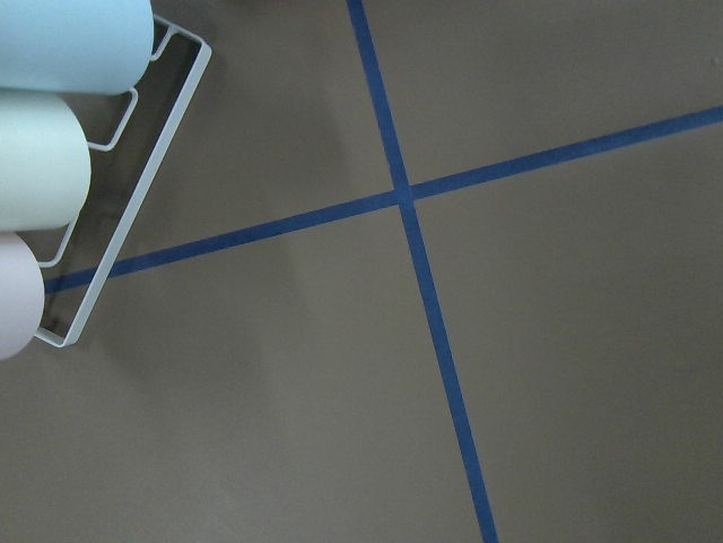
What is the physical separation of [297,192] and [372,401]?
146mm

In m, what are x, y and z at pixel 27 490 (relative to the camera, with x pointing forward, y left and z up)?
(0.369, 0.237, -0.153)

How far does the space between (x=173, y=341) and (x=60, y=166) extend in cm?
14.3

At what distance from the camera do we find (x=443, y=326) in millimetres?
343

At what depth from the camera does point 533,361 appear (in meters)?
0.339

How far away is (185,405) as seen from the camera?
1.175 ft

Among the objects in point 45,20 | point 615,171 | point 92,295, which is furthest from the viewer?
point 92,295

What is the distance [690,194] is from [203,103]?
316mm

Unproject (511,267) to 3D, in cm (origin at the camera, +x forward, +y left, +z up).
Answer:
(33.7, -9.6, 0.5)

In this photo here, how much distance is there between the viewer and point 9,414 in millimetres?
368

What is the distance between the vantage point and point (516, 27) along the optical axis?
0.330 m

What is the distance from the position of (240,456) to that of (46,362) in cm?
15.0

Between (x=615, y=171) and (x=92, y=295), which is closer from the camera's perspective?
(x=615, y=171)

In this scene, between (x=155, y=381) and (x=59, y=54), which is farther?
(x=155, y=381)

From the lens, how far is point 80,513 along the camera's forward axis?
0.367 meters

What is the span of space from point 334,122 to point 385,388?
177 millimetres

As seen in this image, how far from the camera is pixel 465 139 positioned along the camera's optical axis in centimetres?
33.6

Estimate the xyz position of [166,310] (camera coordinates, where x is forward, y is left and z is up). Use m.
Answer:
(0.356, 0.132, -0.024)

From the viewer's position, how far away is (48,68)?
0.769 feet

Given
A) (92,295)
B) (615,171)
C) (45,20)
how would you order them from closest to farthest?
(45,20) → (615,171) → (92,295)

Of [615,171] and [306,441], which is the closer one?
[615,171]

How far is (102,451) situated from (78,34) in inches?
10.62

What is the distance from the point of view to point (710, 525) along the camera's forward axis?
13.20 inches
